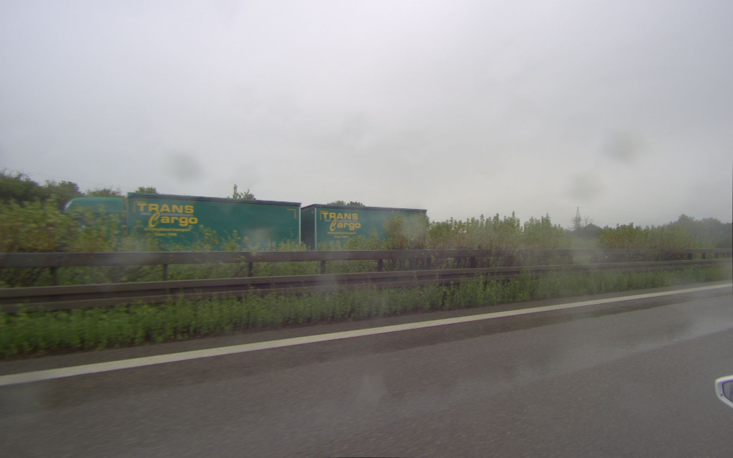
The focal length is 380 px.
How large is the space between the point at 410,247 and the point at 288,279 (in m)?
2.77

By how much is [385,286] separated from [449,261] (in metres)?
2.69

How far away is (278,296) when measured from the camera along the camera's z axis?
626 centimetres

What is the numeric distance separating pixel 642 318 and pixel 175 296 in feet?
26.3

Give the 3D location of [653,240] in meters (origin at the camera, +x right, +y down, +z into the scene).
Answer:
(10.25, 0.29, 13.56)

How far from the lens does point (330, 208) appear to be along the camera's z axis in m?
21.5

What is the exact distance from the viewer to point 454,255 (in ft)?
29.9

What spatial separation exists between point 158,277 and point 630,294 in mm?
10494

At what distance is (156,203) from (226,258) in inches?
503

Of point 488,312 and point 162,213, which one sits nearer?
point 488,312

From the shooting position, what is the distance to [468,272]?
8.47m

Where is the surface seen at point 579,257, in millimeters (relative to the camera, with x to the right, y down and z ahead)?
(7311, 852, 13063)

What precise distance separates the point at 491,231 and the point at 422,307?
288cm

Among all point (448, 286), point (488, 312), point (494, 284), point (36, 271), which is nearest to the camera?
point (36, 271)

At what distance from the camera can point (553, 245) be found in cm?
1054

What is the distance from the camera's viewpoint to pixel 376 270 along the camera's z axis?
352 inches

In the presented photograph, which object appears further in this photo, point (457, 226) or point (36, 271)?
point (457, 226)

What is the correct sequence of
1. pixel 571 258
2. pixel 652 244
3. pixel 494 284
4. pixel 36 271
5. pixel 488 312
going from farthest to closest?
pixel 652 244 → pixel 571 258 → pixel 494 284 → pixel 488 312 → pixel 36 271

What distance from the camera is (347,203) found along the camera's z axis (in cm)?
2146

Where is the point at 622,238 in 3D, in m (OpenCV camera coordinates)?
(8.93, 0.23, 13.24)

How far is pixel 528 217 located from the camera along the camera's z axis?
415 inches

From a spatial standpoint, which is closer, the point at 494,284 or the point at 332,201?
the point at 494,284

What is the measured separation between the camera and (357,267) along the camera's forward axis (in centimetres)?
792
